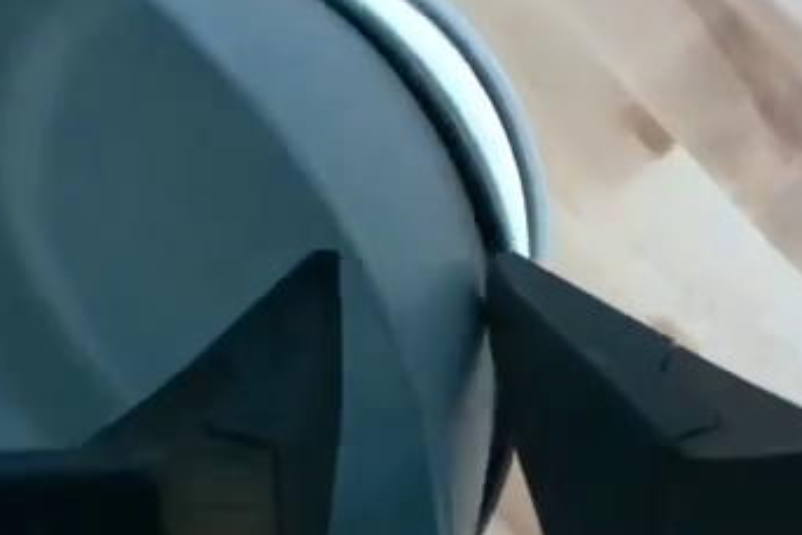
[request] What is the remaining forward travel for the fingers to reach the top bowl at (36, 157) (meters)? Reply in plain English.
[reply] About 0.07 meters along the axis.
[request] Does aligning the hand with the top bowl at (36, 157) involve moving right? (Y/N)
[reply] N.
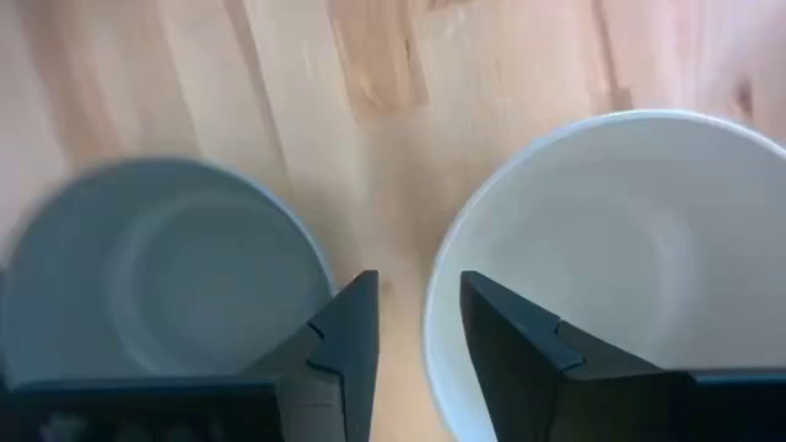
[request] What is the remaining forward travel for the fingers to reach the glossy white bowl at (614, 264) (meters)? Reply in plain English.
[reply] About 0.11 meters along the axis.
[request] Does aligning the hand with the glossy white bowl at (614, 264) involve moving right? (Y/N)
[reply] Y.
